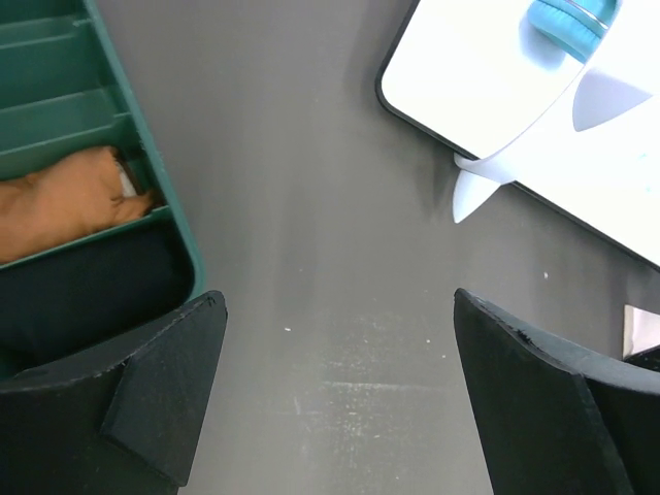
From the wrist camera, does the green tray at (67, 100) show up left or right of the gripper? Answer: Left.
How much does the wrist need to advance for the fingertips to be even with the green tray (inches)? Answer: About 7.3 inches.
